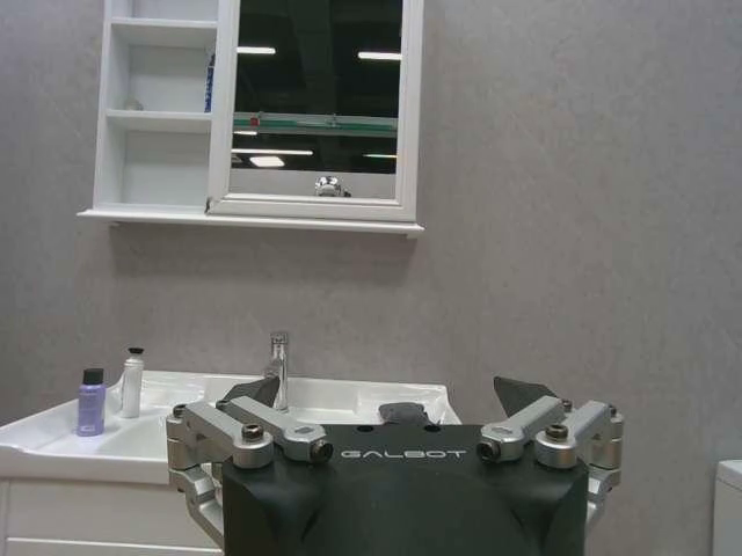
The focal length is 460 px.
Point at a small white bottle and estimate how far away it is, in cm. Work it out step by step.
Pixel: (135, 364)
Edge pixels: (129, 418), (135, 347)
Span in the image = sqrt((135 - 129)^2 + (418 - 347)^2) = 71 px
Actual span: about 14.2 cm
Depth = focal length * actual span / span in the image = 460 * 14.2 / 71 = 92.0 cm
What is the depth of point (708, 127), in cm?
106.3
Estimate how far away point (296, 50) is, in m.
1.011
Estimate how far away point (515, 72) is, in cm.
107.5
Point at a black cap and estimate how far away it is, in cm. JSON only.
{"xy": [94, 375], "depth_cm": 81.3}
